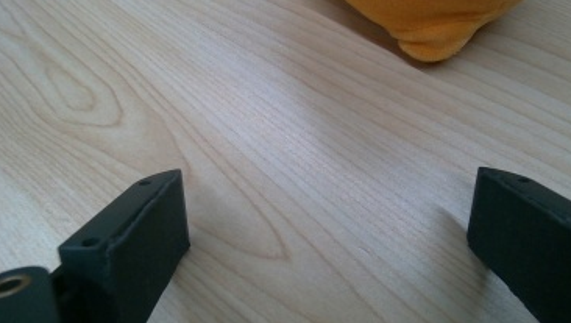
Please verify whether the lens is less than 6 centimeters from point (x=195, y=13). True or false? false
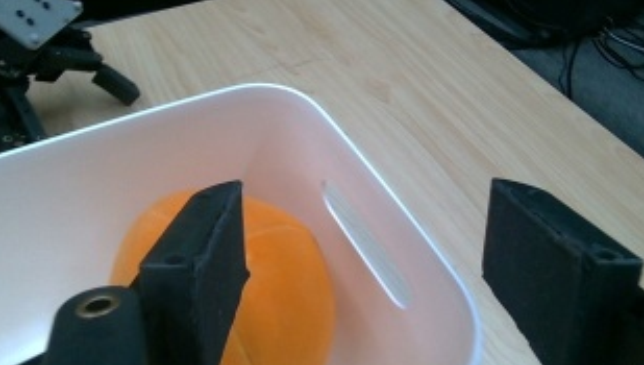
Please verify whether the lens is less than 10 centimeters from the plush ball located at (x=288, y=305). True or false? false
